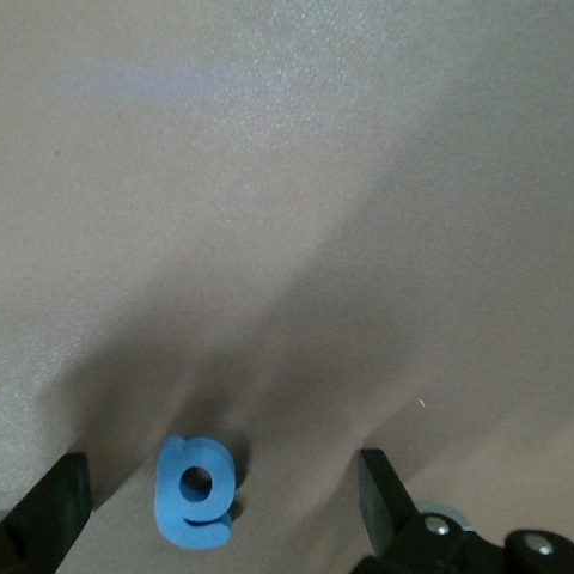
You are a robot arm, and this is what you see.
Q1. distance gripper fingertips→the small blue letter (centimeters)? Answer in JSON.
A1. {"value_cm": 2.7}

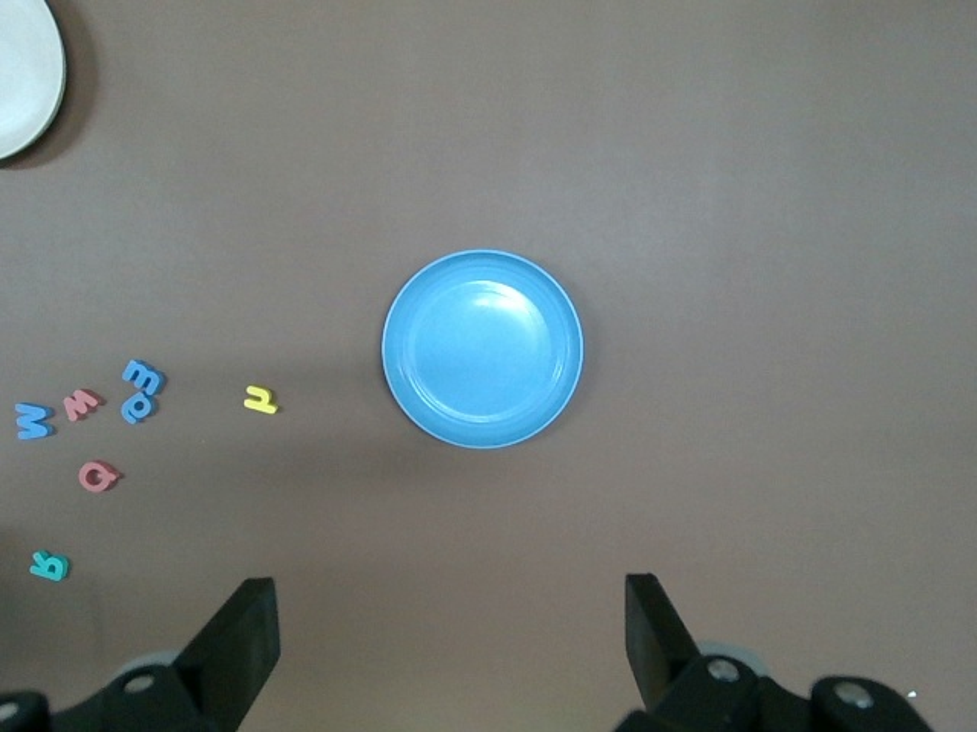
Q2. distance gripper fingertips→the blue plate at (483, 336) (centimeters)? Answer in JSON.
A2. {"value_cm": 44.6}

